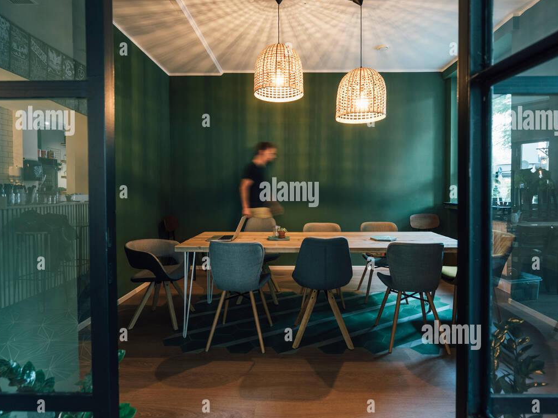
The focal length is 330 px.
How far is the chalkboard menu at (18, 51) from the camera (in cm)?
133.7
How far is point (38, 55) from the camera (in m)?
1.30
